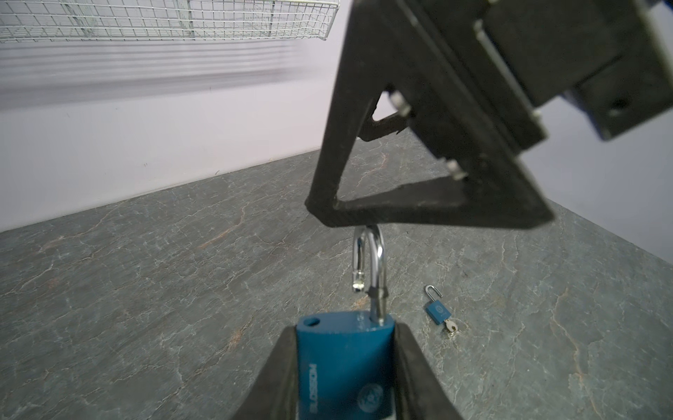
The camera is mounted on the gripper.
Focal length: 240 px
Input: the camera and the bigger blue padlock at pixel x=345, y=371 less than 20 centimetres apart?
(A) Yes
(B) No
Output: (A) Yes
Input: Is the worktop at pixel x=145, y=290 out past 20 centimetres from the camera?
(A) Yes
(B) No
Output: (A) Yes
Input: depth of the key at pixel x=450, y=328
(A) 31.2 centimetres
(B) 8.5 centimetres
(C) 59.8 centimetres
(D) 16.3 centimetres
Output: (A) 31.2 centimetres
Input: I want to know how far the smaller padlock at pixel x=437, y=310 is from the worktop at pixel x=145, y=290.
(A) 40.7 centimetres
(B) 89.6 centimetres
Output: (A) 40.7 centimetres
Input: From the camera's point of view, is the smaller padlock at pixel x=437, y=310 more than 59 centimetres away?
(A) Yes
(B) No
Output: (B) No
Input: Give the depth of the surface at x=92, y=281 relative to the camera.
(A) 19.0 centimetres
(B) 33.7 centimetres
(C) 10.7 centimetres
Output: (B) 33.7 centimetres
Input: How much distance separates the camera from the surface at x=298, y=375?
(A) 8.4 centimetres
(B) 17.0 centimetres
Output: (A) 8.4 centimetres
